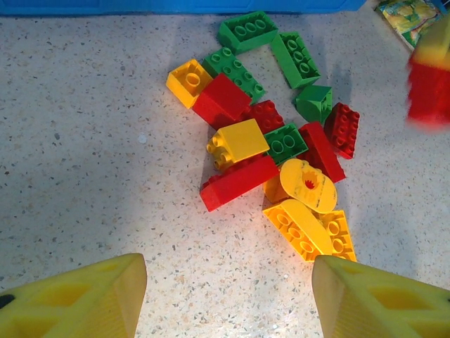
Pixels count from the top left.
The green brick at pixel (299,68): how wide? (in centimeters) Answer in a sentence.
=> The true width of the green brick at pixel (299,68) is 3.9 cm.
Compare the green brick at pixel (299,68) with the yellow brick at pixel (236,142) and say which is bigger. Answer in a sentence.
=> Going by longest dimension, the larger of the green brick at pixel (299,68) and the yellow brick at pixel (236,142) is the green brick.
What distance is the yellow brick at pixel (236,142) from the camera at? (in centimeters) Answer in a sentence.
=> Judging by eye, the yellow brick at pixel (236,142) is 23.1 cm from the camera.
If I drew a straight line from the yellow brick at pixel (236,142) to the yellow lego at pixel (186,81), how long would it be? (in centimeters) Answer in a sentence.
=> A straight line from the yellow brick at pixel (236,142) to the yellow lego at pixel (186,81) would be 7.1 cm long.
